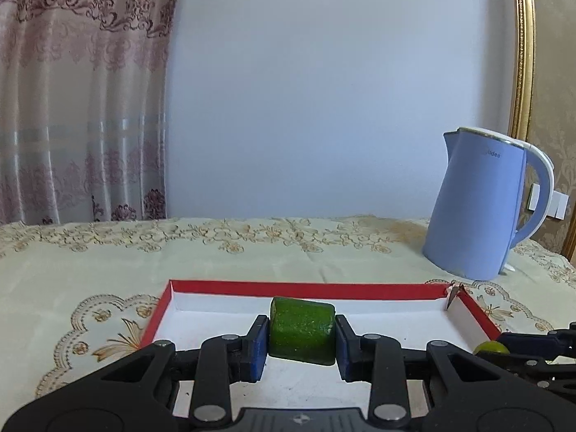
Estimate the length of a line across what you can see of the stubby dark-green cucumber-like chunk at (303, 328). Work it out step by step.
Real span ≈ 2.9 cm
Edge pixels: (300, 360), (306, 300)
Span in pixels = sqrt((306 - 300)^2 + (360 - 300)^2) = 60 px
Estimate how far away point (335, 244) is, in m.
0.499
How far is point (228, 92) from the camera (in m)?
1.001
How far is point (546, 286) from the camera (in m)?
0.431
